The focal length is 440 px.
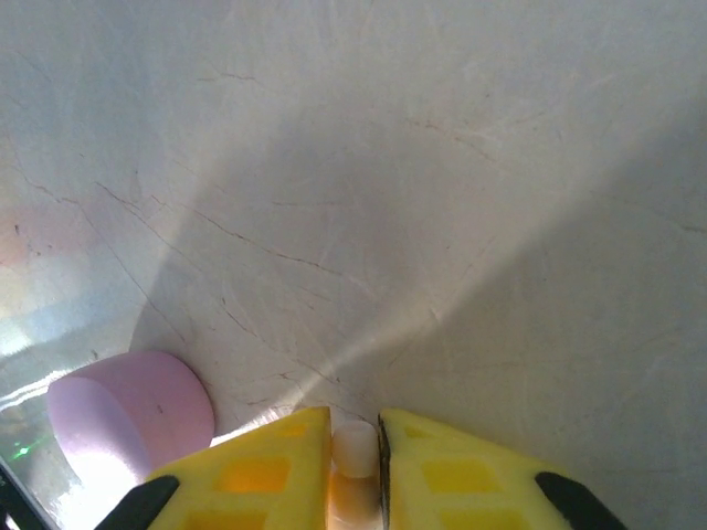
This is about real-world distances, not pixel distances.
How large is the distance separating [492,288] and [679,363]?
27 mm

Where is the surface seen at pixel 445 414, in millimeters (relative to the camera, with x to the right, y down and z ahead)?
(19, 29, 85)

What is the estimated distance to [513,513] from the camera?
56 mm

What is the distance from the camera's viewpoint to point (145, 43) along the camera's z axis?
0.102m

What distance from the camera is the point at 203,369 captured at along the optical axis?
0.126 meters

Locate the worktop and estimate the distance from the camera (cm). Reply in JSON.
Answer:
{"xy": [442, 166], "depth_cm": 7.1}

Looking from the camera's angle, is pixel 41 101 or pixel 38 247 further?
pixel 38 247

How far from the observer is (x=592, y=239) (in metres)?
0.062

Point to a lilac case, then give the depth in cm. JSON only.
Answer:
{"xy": [133, 411], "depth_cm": 11.1}

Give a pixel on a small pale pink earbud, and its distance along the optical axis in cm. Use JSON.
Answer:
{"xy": [355, 456], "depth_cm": 8.6}

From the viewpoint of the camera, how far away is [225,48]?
0.292 ft

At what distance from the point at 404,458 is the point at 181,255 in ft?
0.263

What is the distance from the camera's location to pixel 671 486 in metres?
0.066

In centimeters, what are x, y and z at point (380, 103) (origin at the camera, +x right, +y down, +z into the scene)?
(0.6, -2.8, 7.4)

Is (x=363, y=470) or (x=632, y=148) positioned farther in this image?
(x=363, y=470)

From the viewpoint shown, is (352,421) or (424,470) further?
(352,421)

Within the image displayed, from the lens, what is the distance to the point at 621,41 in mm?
54

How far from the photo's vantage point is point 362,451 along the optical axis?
8.6cm

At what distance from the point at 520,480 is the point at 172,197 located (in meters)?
0.099

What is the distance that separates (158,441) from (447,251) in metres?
0.091
